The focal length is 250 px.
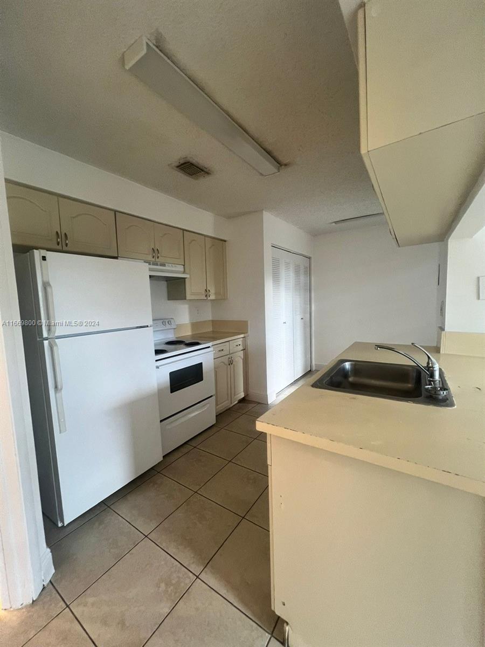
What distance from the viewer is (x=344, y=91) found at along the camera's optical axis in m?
1.37

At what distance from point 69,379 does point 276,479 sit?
1.32 meters

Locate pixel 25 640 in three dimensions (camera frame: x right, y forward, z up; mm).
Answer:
(-894, 1037, -1305)

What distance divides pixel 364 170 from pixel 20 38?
2350mm

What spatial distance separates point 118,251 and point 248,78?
1567mm

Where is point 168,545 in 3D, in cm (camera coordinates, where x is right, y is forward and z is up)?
(-42, 142, -125)

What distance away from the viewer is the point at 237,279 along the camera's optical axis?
3355 millimetres

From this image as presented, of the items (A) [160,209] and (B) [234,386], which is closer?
(A) [160,209]

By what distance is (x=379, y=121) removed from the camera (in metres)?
0.68

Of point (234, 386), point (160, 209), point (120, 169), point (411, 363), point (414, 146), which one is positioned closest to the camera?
point (414, 146)

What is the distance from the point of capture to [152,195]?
2469 mm

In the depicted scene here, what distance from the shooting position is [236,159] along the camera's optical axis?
1974 millimetres

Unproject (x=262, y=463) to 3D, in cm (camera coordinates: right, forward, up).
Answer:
(17, 211, -117)

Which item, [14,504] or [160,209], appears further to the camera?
[160,209]

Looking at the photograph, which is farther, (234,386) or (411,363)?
(234,386)

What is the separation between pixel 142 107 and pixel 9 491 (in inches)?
80.8

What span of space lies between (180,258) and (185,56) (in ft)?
5.72

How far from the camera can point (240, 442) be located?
8.01ft

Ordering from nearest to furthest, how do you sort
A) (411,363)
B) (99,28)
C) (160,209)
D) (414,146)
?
(414,146)
(99,28)
(411,363)
(160,209)

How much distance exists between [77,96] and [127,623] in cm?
255

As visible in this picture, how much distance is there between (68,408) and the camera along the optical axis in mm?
1504

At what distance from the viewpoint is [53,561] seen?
1.39 m

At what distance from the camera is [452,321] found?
1652 mm
